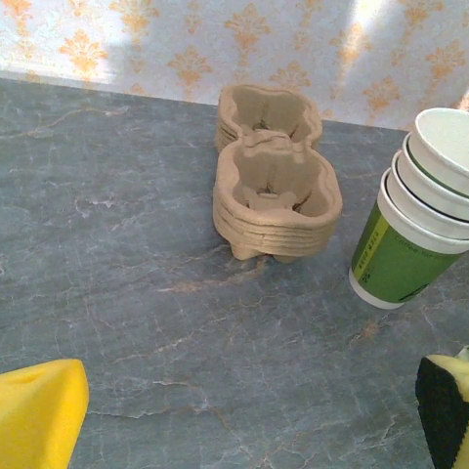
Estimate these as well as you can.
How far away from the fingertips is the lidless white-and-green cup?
23.4 cm

